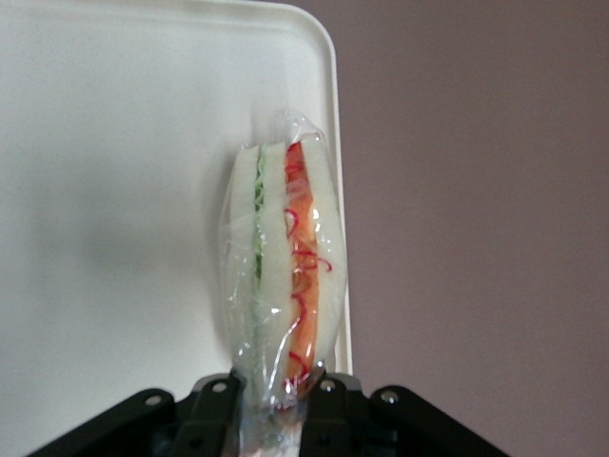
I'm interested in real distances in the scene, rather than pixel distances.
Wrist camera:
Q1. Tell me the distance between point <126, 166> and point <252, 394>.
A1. 0.167 m.

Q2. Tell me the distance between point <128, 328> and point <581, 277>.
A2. 0.353 m.

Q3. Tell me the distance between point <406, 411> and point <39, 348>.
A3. 0.215 m.

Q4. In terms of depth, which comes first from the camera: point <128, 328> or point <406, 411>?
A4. Point <406, 411>.

